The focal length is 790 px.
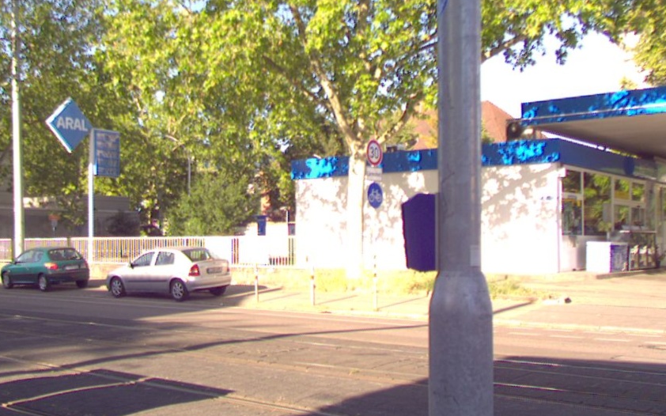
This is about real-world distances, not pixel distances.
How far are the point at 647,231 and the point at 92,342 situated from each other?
22005mm

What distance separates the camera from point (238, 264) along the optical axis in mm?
25224

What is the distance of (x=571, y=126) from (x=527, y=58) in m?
4.32

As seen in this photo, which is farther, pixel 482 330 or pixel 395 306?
pixel 395 306

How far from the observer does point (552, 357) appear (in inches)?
373

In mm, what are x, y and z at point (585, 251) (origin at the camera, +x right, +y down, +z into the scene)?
(7709, 1338, 25343)

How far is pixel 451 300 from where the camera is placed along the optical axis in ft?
62.7

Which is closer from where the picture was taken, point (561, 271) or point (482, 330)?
point (482, 330)

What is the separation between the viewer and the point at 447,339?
37.6 feet

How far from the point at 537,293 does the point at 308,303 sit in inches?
215

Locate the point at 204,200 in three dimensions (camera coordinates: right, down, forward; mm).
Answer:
(-5246, -279, 31678)

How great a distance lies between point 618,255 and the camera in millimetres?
24811

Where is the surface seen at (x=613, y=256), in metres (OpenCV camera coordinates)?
(8.22, 1.43, 24.40)

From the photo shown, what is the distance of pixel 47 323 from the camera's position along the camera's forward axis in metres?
12.9

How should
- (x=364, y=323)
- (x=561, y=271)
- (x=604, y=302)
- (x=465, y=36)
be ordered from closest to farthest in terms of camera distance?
(x=465, y=36), (x=364, y=323), (x=604, y=302), (x=561, y=271)

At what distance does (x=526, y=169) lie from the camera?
24.1 metres

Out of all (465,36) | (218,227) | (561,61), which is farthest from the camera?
(218,227)

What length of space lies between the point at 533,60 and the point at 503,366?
13.8m

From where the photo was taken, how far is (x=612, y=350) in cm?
1054

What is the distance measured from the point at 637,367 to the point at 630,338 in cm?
412

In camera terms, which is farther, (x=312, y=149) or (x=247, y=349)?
(x=312, y=149)

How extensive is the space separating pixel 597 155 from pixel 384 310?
1167 centimetres

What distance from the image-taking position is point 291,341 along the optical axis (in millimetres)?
10765
